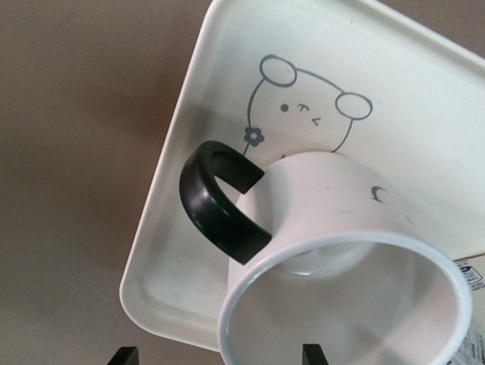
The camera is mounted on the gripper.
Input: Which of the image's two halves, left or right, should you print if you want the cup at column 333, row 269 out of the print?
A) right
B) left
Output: B
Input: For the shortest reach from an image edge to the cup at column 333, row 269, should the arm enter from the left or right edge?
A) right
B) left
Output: A
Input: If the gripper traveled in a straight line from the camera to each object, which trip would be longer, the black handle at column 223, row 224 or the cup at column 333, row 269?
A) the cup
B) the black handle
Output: A
